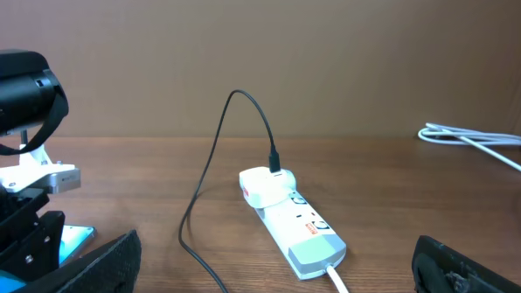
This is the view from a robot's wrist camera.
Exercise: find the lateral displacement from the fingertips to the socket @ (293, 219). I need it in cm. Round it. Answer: right by 2 cm
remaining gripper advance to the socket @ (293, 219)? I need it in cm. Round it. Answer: 21 cm
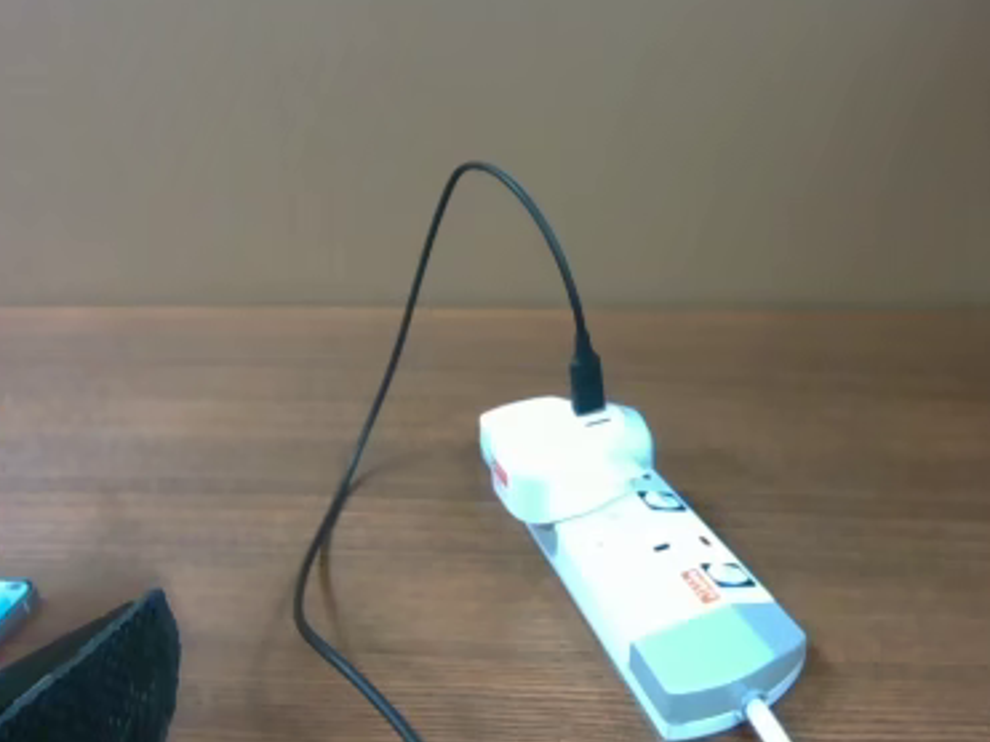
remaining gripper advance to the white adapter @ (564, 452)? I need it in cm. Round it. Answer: 24 cm
